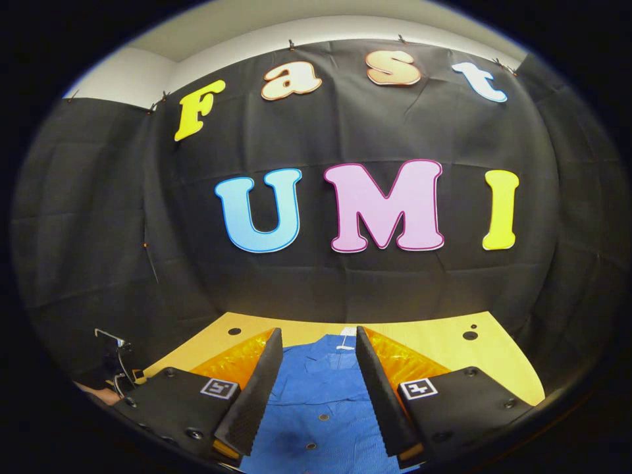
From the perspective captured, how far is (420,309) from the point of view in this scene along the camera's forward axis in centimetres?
65.9

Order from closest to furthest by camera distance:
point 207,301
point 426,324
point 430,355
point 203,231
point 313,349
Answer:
point 430,355
point 313,349
point 426,324
point 203,231
point 207,301

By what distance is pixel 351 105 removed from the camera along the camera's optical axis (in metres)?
0.555

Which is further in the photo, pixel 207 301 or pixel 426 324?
pixel 207 301

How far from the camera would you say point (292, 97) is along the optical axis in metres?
0.589

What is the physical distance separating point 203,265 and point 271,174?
0.534m

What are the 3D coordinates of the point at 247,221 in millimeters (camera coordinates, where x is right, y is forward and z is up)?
(-245, 723, 63)

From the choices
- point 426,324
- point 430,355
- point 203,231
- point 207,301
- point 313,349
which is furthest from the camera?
point 207,301

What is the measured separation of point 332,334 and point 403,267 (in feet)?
1.186

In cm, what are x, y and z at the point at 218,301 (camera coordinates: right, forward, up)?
(-45.1, 86.4, -33.4)

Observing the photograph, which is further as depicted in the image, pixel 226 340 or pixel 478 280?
pixel 226 340

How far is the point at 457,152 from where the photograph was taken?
0.503 m

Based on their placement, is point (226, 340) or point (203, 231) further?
point (203, 231)

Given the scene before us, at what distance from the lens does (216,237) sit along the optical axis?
0.770 metres

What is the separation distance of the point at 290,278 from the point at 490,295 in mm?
785

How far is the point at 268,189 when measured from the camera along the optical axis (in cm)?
69.0

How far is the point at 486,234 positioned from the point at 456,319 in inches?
14.68

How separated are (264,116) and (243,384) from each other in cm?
80.6

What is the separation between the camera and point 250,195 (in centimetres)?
70.9

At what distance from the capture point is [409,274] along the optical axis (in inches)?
25.15

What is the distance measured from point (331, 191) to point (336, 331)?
547 mm

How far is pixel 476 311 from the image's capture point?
60.3 cm

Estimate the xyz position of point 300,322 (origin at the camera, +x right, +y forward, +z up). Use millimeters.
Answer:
(-62, 782, -387)
